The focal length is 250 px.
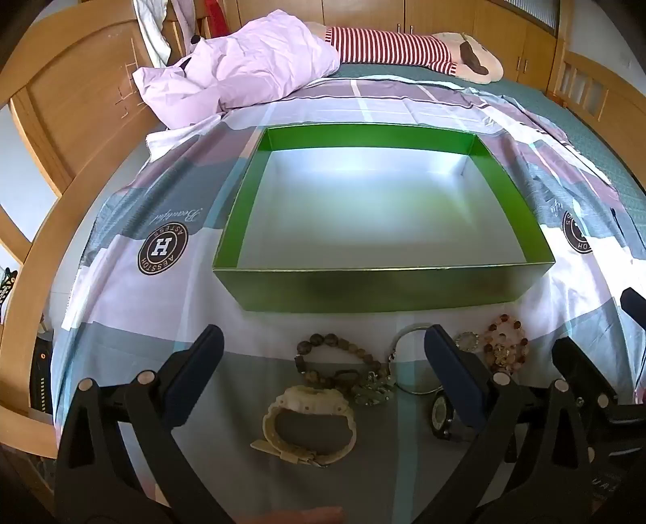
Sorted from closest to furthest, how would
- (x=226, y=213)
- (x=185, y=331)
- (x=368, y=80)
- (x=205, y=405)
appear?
(x=205, y=405) < (x=185, y=331) < (x=226, y=213) < (x=368, y=80)

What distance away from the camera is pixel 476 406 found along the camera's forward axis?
0.057 m

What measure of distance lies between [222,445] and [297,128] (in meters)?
0.338

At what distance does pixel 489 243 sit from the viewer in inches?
9.30

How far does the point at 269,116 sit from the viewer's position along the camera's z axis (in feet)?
1.480

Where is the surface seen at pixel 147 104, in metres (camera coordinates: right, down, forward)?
(-0.406, -0.352, 0.385)

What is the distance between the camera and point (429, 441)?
138 millimetres

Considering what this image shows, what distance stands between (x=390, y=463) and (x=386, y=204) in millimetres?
261

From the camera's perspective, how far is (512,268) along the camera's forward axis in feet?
0.476

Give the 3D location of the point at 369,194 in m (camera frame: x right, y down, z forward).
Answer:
(0.056, -0.073, 0.287)

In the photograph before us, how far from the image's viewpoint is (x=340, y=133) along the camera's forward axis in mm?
278

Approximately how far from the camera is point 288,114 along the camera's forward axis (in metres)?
0.452

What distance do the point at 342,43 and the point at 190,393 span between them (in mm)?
1041

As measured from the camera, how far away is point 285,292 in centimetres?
17.5

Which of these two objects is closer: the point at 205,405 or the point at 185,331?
the point at 205,405

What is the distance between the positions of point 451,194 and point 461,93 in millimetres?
512

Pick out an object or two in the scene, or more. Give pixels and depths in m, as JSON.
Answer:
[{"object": "patchwork bedsheet", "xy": [133, 306], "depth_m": 0.220}]

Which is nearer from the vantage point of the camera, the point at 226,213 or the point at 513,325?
the point at 513,325
